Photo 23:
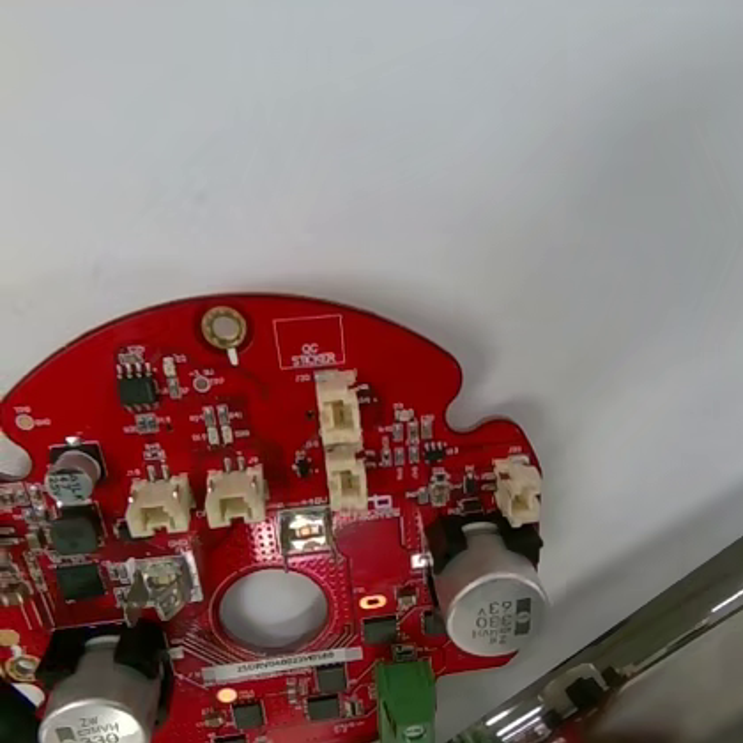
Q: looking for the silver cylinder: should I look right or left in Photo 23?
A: right
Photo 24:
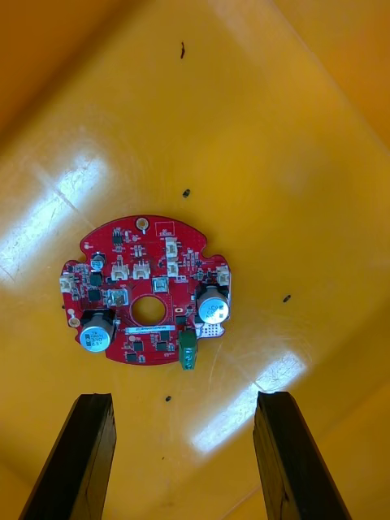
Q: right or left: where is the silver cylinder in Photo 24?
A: left
